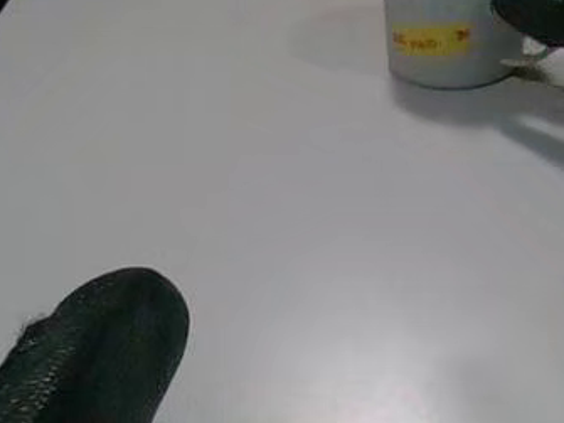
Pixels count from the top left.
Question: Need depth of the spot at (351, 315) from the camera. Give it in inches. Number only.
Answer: 10.1

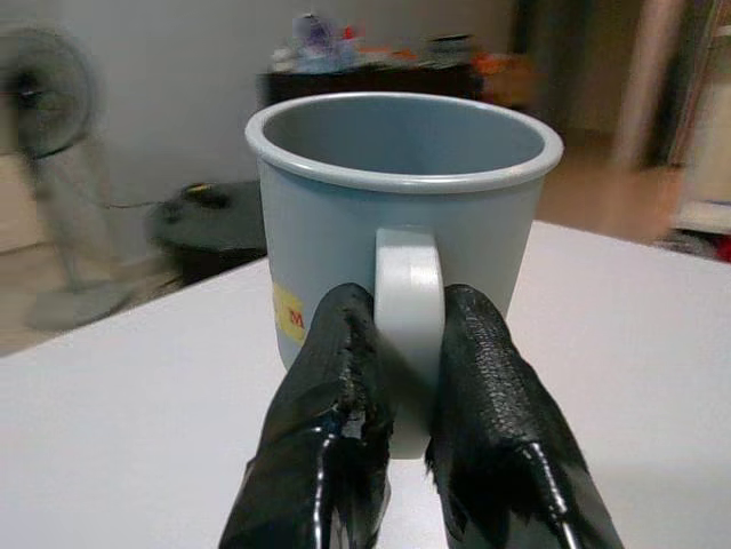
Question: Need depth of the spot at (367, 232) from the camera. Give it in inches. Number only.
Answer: 3.8

